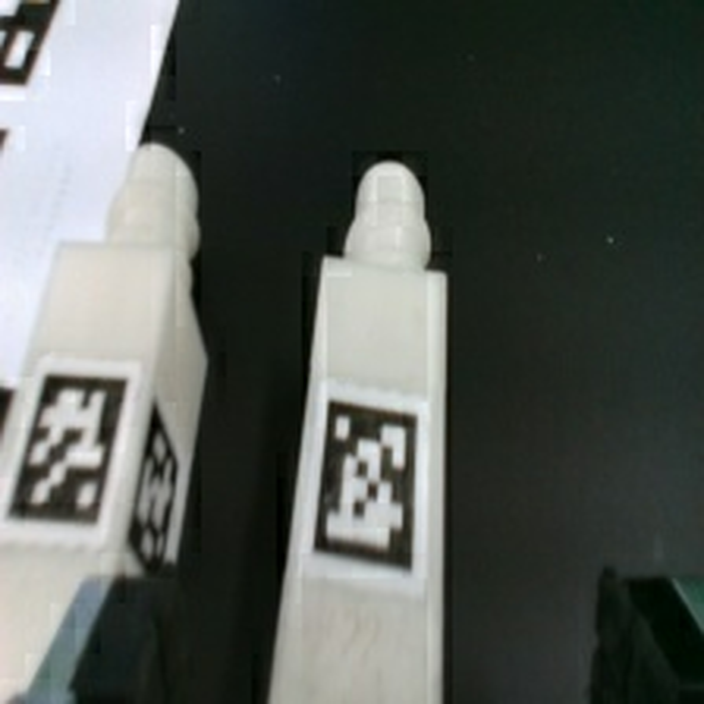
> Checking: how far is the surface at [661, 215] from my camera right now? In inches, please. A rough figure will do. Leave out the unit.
6
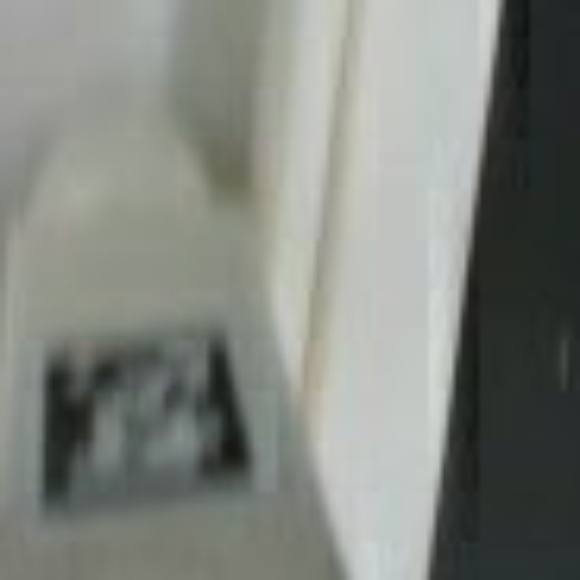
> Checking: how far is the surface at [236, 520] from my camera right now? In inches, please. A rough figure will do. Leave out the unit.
4
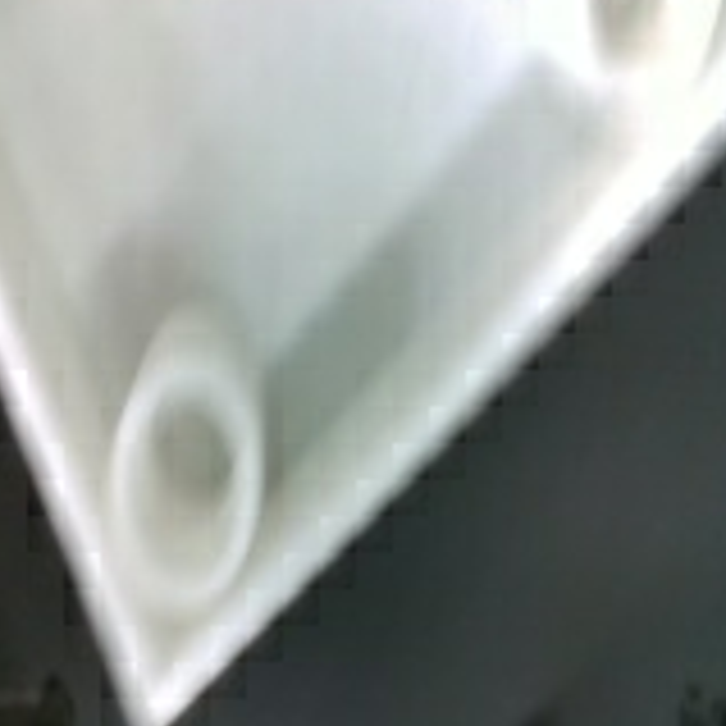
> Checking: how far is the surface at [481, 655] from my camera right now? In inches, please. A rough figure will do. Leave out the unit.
8
